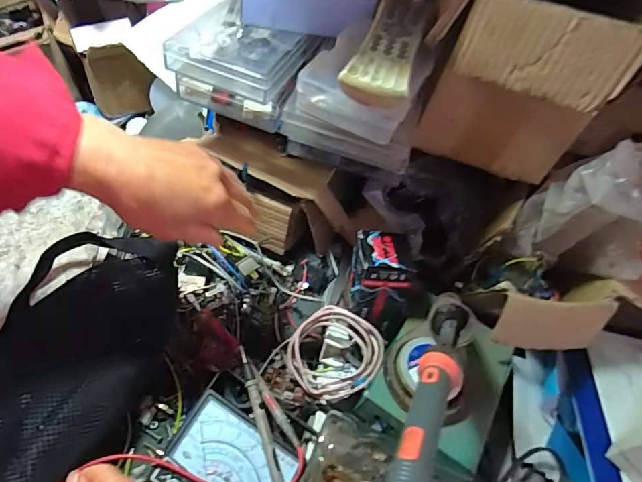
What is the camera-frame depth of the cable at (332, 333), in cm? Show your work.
Edges: (364, 319), (301, 393)
Actual size across the line of sight ≈ 10.0 cm
Size in pixels = √((364 − 301)² + (393 − 319)²) = 97 px
Focal length ≈ 420 px
Distance from the camera = focal length × actual size ÷ size in pixels = 420 × 10.0 ÷ 97 = 43.3 cm
